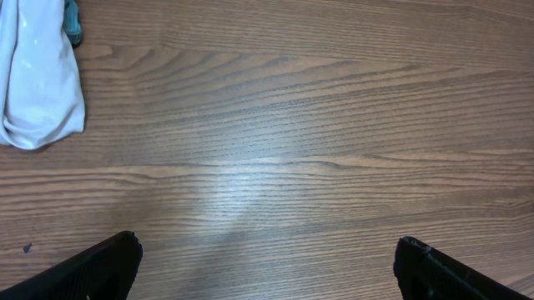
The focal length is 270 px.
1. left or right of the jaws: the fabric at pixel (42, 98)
left
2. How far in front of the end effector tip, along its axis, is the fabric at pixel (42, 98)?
14.2 centimetres
